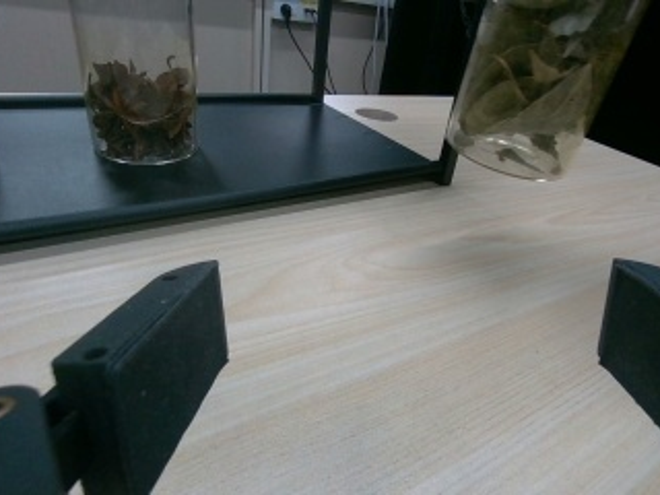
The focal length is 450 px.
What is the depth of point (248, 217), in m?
0.26
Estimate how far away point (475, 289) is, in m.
0.23
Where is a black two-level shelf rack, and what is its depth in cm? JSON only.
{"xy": [285, 149], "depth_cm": 34.0}
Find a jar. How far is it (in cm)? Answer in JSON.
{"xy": [551, 44], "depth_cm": 18.7}
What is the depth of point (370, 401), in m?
0.16
